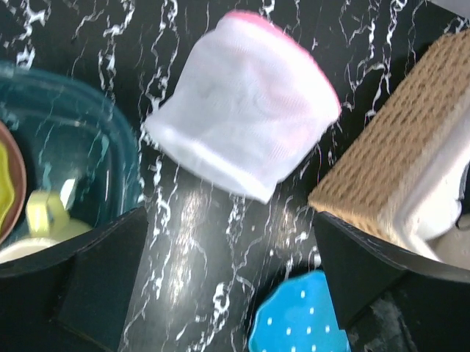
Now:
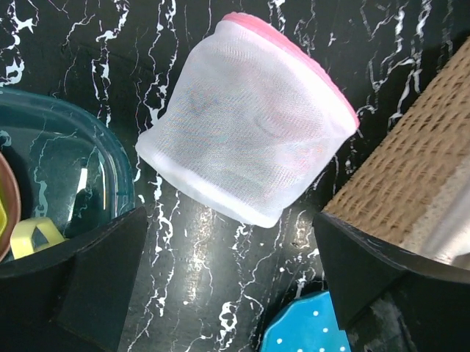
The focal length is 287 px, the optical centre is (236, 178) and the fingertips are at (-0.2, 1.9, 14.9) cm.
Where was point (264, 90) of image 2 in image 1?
[261, 75]
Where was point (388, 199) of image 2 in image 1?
[366, 181]
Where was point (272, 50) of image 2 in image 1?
[269, 42]
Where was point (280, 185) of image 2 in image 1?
[276, 157]
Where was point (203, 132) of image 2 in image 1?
[208, 110]
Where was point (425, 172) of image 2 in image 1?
[397, 157]
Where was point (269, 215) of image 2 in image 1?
[266, 186]
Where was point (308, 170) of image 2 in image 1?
[299, 145]
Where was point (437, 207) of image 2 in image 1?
[407, 181]
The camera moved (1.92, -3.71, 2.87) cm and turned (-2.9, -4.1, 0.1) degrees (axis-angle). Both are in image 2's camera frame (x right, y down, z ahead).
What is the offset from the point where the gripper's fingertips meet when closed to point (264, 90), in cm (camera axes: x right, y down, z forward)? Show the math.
In image 1: (261, 75)
Lens distortion: small
With the camera's turn undone = (261, 75) rotated by (2.9, 4.1, -0.1) degrees = (282, 57)
Shift in y = 57 − 90 = -33 px
Pixels from centre = 57 − 178 = -121 px
Depth = (focal length × move down − pixels from centre × move ahead) / shift = (287 × (-3.71) − (-121) × 2.87) / (-33) = (-1064.77 − (-347.27)) / (-33) = -717.5 / (-33) = 21.7 cm
Right of the camera = (x − centre x) × depth / focal length = (264 − 236) × 21.7 / 287 = 2.1 cm
Down from the camera = (y − centre y) × depth / focal length = (90 − 178) × 21.7 / 287 = -6.7 cm
From the fingertips = (right, down, depth) − fingertips = (2.1, -6.7, 21.7) − (-0.2, 1.9, 14.9) = (2.3, -8.6, 6.8) cm
Would closing now pinch that exact spot? no
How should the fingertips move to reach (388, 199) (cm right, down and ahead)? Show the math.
In image 1: (366, 181)
Lens distortion: small
With the camera's turn undone = (366, 181) rotated by (2.9, 4.1, -0.1) degrees = (392, 166)
Shift in y = 166 − 199 = -33 px
Pixels from centre = 166 − 178 = -12 px
Depth = (focal length × move down − pixels from centre × move ahead) / shift = (287 × (-3.71) − (-12) × 2.87) / (-33) = (-1064.77 − (-34.44)) / (-33) = -1030.33 / (-33) = 31.2 cm
Right of the camera ≈ 16.7 cm
Down from the camera ≈ 2.2 cm
From the fingertips = (right, down, depth) − fingertips = (16.7, 2.2, 31.2) − (-0.2, 1.9, 14.9) = (16.9, 0.3, 16.3) cm
Would closing now pinch that exact spot? no
